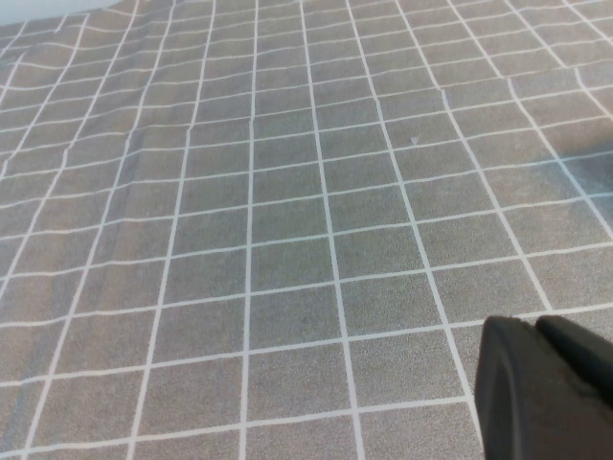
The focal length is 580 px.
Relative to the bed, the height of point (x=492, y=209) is 0 mm.
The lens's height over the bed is 221 mm.
